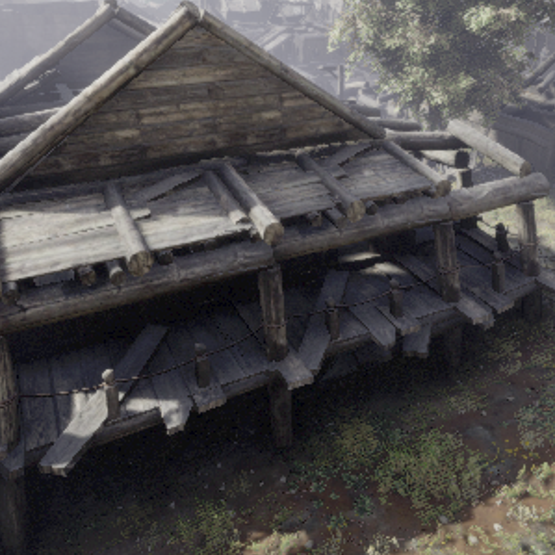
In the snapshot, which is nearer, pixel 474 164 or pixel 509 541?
pixel 509 541

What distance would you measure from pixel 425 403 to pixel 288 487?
3.40 metres

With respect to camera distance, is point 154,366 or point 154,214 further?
point 154,366

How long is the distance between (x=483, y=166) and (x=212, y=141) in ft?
61.4

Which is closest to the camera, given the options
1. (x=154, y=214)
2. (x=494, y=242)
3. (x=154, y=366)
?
(x=154, y=214)

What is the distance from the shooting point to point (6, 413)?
31.8 ft

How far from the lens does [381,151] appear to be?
44.0 feet

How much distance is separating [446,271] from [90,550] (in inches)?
322

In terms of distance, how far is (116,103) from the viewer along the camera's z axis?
10.9 m

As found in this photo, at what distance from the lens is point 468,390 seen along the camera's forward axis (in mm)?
12613

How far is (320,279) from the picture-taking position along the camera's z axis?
13.9m

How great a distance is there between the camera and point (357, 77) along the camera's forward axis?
148 ft

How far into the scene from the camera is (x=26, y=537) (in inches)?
419

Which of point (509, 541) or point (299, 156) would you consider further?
point (299, 156)

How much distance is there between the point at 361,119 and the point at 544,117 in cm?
1992

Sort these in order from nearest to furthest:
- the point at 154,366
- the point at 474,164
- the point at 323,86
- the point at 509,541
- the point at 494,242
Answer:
1. the point at 509,541
2. the point at 154,366
3. the point at 494,242
4. the point at 474,164
5. the point at 323,86

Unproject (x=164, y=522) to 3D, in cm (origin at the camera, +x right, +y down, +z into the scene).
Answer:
(-186, 394, 1104)

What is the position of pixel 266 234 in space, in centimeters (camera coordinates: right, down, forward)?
(-18, -80, 1039)

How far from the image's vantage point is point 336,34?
23117mm

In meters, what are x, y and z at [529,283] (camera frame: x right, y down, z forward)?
(5.87, 0.05, 13.80)

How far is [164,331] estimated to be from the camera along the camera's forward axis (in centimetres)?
1210

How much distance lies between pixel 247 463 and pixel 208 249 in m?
4.25

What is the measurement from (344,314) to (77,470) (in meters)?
5.86
